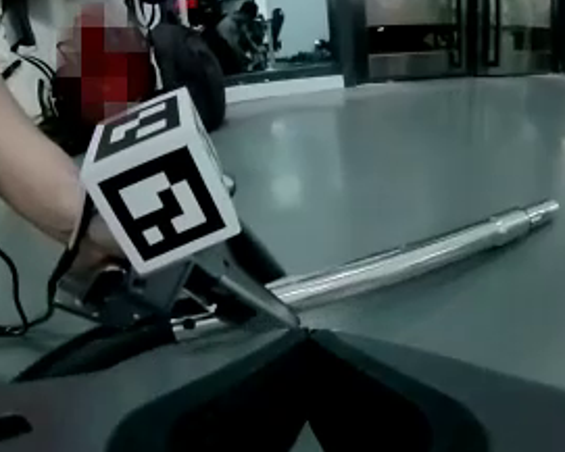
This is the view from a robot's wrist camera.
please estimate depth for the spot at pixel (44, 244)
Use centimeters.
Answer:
60.7 centimeters
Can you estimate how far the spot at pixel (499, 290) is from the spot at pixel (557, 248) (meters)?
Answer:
0.135 meters
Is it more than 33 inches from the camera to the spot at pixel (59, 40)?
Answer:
Yes
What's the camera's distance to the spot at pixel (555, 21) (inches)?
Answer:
56.4 inches
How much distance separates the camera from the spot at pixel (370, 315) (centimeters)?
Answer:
34.2 centimeters
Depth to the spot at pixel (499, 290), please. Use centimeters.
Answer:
32.5 centimeters
